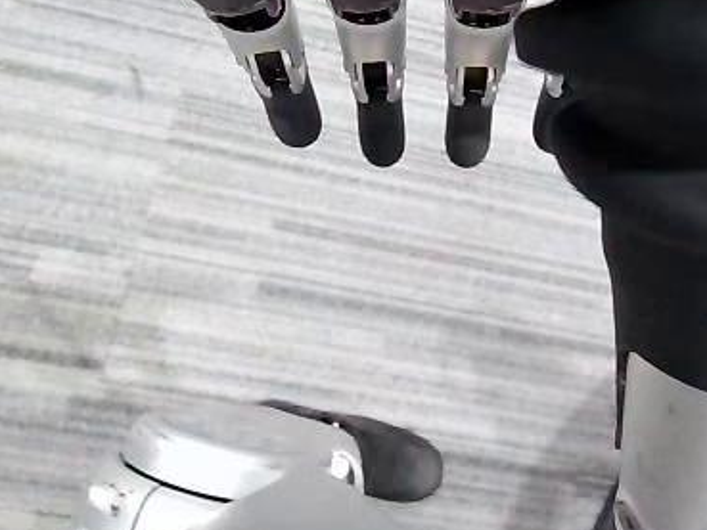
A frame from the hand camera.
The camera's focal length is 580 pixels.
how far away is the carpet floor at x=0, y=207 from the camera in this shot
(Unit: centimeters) 62.1 cm
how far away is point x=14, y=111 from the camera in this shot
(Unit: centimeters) 65.3 cm
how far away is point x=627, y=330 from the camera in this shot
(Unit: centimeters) 7.7 cm
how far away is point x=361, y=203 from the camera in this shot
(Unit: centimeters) 62.4 cm
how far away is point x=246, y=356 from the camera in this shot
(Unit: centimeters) 57.4 cm
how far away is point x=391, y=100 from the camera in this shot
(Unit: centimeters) 18.1 cm
